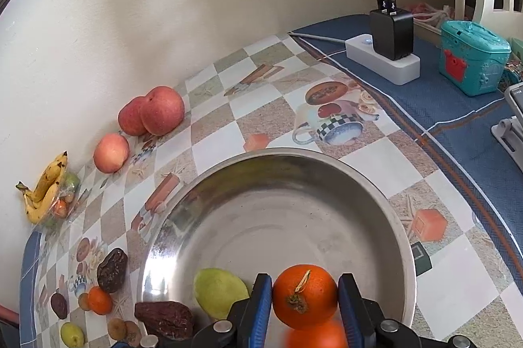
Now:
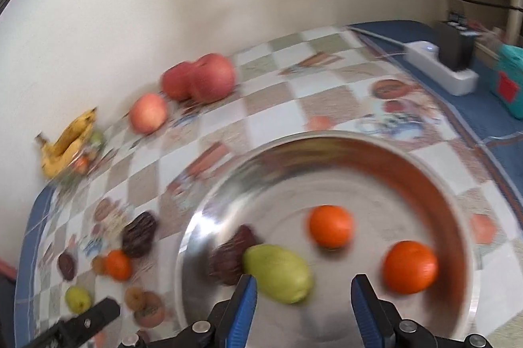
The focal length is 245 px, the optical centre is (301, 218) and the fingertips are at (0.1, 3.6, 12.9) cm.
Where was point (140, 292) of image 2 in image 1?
[120, 322]
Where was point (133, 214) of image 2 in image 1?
[107, 251]
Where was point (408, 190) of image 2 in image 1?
[340, 197]
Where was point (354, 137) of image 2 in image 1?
[282, 153]
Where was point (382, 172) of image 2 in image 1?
[315, 183]
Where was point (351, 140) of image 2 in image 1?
[280, 156]
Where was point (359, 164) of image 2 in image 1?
[292, 178]
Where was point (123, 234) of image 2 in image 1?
[98, 272]
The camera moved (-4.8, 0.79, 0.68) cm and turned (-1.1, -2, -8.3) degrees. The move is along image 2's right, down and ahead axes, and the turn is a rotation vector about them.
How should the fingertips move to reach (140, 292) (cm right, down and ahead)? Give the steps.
Match in image 1: (120, 322)
Lens distortion: too large to triangulate
Depth ≈ 20.5 cm
Right of the camera ≈ -16.7 cm
Down from the camera ≈ 7.7 cm
From the fingertips = (right, down, depth) - fingertips = (-16.7, 7.7, 20.5) - (0.1, 3.6, 12.9) = (-16.8, 4.1, 7.6) cm
Between the fingers? no
